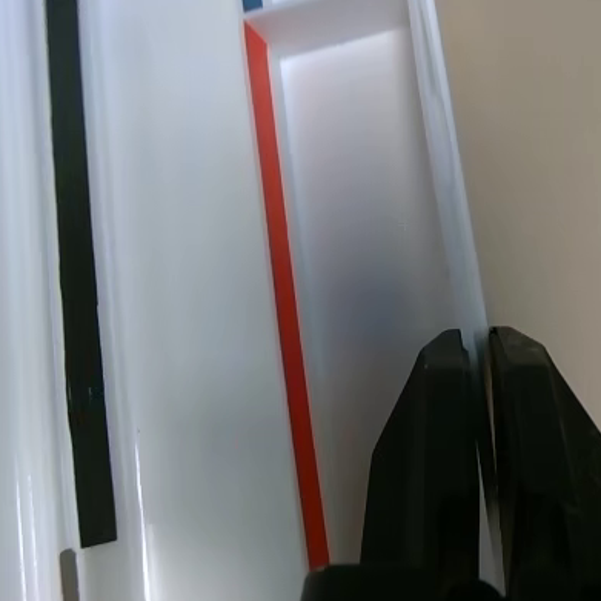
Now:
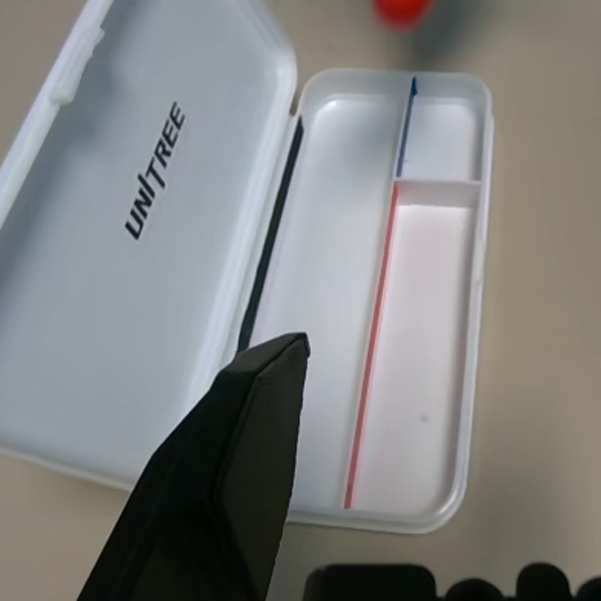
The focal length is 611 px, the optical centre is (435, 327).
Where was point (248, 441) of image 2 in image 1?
on the gripper
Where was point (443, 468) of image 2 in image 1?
out of view
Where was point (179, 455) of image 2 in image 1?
on the gripper
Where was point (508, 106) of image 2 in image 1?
out of view
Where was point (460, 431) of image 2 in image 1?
out of view
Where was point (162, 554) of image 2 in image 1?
on the gripper
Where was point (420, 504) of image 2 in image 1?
out of view
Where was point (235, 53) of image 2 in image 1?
out of view
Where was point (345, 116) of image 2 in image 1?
out of view
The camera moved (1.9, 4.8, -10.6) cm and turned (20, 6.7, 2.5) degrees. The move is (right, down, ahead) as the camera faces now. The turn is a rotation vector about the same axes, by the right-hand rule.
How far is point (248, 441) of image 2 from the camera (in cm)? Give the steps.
Same point in image 1: it moves with the camera, so can't triangulate
Depth ≈ 9.3 cm
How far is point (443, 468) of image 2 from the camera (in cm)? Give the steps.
Same point in image 1: out of view, so can't triangulate
Depth ≈ 20.6 cm
